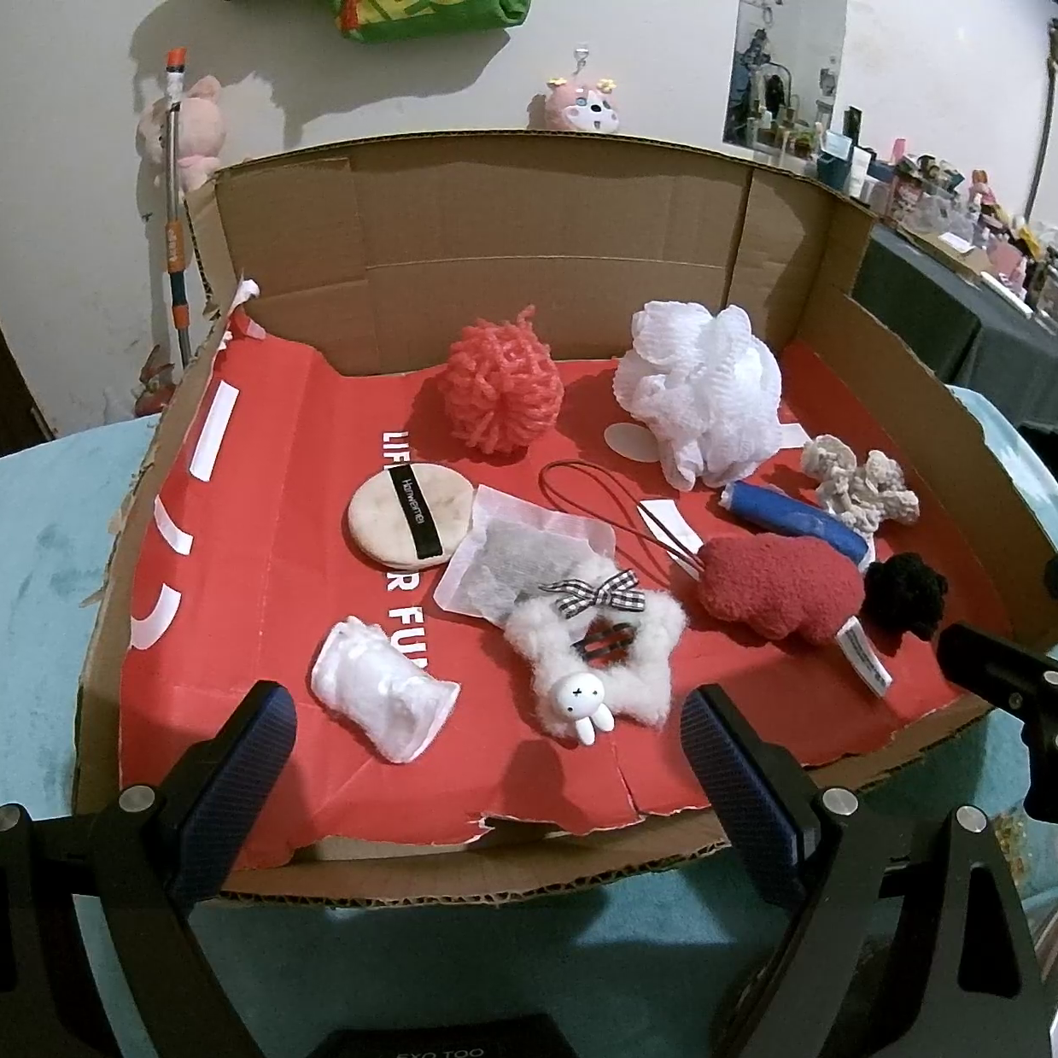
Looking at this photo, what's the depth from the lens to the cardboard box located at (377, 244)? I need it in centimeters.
about 22.7 cm
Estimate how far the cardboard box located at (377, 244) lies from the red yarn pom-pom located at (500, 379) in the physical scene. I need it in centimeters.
about 10.6 cm
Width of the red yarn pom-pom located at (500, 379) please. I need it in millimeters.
about 49 mm
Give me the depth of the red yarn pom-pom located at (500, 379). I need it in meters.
about 0.200 m
